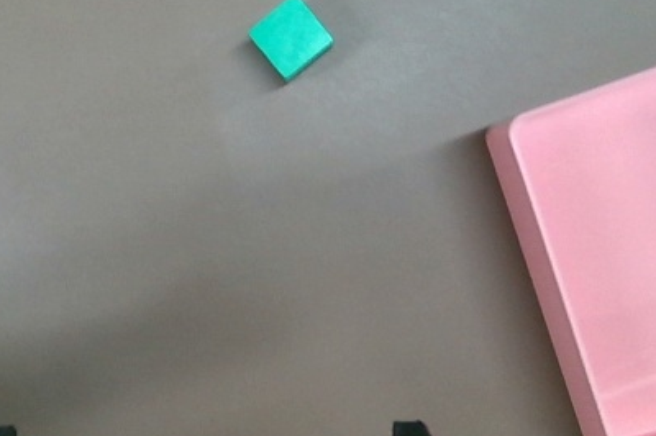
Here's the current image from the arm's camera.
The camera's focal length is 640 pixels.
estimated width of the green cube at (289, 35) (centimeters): 4.9
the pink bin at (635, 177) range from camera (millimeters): 533
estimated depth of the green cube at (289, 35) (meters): 0.503
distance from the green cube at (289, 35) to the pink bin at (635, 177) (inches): 12.5
